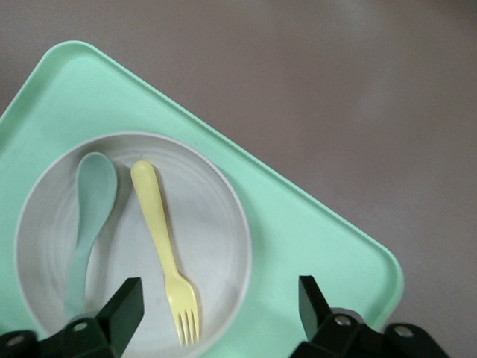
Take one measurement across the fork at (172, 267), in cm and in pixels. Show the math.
Real span ≈ 16.4 cm
Edge pixels: (141, 160), (194, 341)
Apparent span = √((194 − 141)² + (341 − 160)²) = 189 px
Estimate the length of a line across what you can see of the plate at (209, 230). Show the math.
Real span ≈ 20.1 cm
Edge pixels: (22, 211), (249, 277)
Apparent span = √((249 − 22)² + (277 − 211)²) = 236 px
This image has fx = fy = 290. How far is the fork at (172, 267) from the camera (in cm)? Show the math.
Depth = focal length × real span ÷ apparent span = 290 × 16.4 ÷ 189 = 25.2 cm
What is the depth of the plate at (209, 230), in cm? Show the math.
Depth = focal length × real span ÷ apparent span = 290 × 20.1 ÷ 236 = 24.7 cm
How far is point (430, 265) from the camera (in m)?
0.256
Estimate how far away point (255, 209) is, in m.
0.260
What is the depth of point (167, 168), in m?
0.260
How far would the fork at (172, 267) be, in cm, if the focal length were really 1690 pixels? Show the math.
Depth = focal length × real span ÷ apparent span = 1690 × 16.4 ÷ 189 = 146.6 cm
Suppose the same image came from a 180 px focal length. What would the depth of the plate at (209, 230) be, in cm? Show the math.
Depth = focal length × real span ÷ apparent span = 180 × 20.1 ÷ 236 = 15.3 cm
